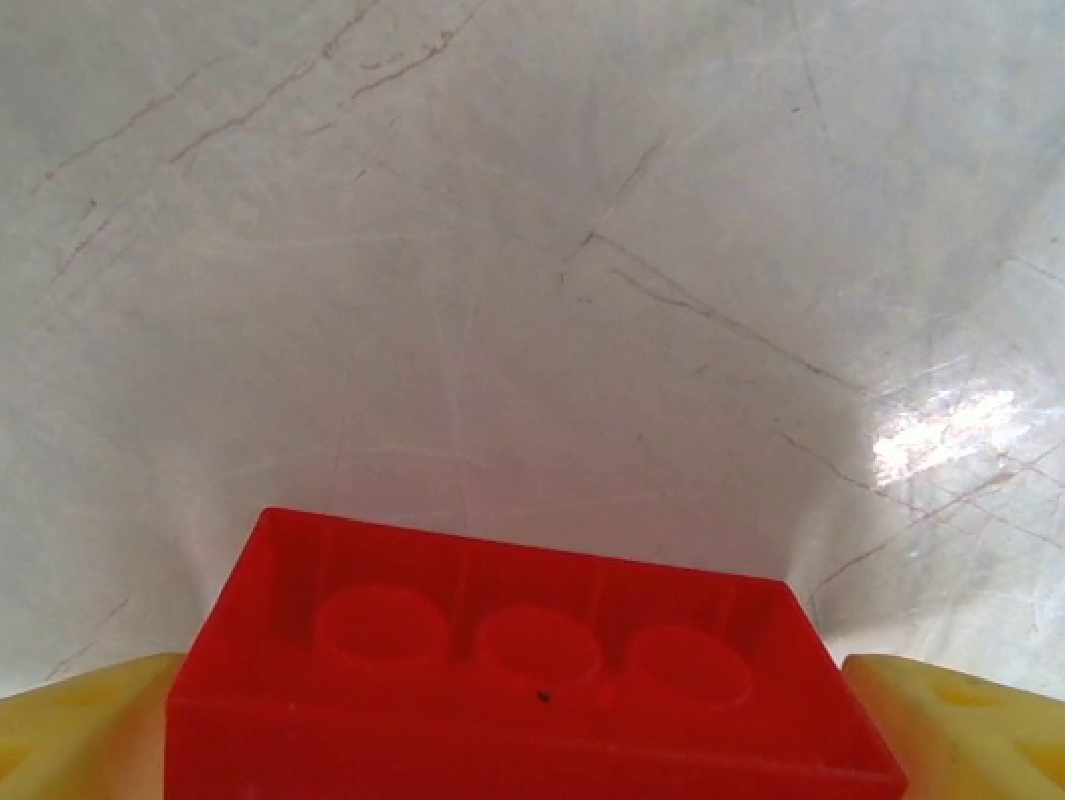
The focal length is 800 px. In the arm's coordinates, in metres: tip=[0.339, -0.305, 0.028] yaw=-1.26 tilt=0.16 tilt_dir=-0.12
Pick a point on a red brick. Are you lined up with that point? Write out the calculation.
Red brick: at (529, 720)
Spot straight below the gripper: (523, 698)
Error right in the picture ≈ 0.000 m
Error up in the picture ≈ 0.013 m (as if seen from straight overhead; perspective puts the point's pixel below the landing spot)
Picture right, in the arm's axes = (cos(yaw), sin(yaw)) = (cos(-1.26), sin(-1.26)) = (0.306, -0.952)
Picture up, in the arm's axes = (-sin(yaw), cos(yaw)) = (0.952, 0.306)
Move = error right × picture right + error up × picture up = 0.000 × (0.306, -0.952) + 0.013 × (0.952, 0.306) = (0.012, 0.004) m
Target = tip + move = (0.339, -0.305) + (0.012, 0.004) = (0.351, -0.301) m
Distance to move = √(0.012² + 0.004²) = 0.013 m
Lined up (within 0.02 m)? 0.013 < 0.02, so yes
